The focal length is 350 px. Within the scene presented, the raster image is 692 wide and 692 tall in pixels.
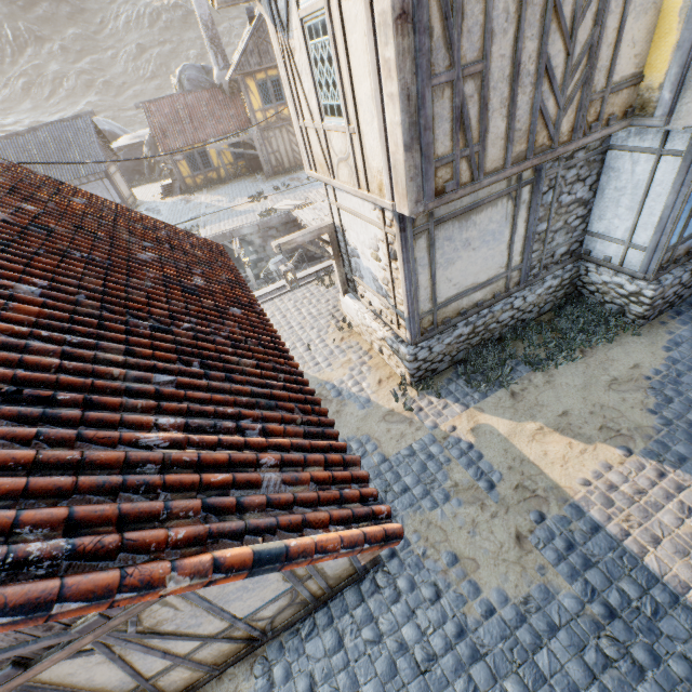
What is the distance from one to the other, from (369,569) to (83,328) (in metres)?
4.95

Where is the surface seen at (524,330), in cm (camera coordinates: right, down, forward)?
(436, -38, 843)

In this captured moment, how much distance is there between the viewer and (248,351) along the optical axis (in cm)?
431

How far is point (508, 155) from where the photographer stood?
5.13 metres

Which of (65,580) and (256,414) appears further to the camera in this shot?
(256,414)

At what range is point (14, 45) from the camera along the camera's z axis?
72562 mm

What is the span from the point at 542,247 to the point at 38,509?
29.0ft

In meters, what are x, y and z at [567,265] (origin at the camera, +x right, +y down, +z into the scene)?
(5.33, -1.94, 8.34)

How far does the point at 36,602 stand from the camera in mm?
1413

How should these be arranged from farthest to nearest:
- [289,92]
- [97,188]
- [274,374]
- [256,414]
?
[97,188] > [289,92] > [274,374] > [256,414]

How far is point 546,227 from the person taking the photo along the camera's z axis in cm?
734

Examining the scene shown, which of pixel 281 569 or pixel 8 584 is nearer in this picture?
pixel 8 584

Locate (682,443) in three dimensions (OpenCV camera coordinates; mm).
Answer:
(5597, 1626, 5750)

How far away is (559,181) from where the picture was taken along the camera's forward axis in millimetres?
6801

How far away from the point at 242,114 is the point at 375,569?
2929 centimetres

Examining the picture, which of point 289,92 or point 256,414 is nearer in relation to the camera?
point 256,414

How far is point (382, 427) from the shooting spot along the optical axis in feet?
23.5

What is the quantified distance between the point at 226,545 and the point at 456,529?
4563 mm

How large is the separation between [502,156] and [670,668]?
676 cm

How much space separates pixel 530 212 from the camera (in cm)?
683

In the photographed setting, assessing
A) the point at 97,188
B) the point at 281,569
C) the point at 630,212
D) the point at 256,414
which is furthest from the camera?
the point at 97,188

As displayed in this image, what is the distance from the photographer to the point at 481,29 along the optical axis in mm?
4055

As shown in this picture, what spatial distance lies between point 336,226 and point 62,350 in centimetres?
655
